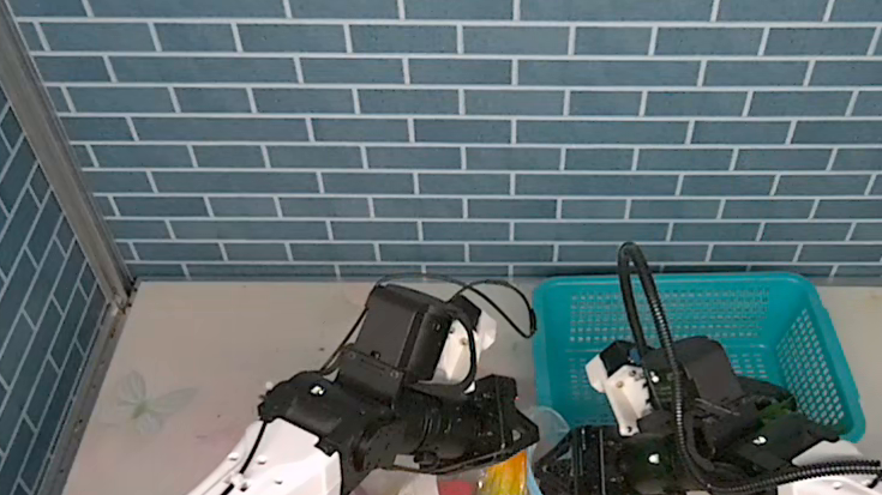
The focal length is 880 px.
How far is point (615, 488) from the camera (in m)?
0.78
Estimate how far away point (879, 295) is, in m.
1.23
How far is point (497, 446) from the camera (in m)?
0.70
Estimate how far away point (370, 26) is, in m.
0.97
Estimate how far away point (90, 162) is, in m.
1.11
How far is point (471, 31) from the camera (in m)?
0.97
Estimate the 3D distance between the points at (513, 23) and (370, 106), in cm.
19.8
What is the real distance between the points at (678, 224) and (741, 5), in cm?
31.7
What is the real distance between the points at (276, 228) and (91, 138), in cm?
24.6
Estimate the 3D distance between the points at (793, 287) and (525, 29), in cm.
44.9
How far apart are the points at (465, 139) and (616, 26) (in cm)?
22.8
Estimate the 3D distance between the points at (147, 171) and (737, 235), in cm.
78.3
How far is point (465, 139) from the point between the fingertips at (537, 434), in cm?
44.9
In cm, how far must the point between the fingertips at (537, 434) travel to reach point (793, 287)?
46.2
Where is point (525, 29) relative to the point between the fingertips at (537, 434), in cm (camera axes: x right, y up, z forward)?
-0.8, 43.3, 16.4
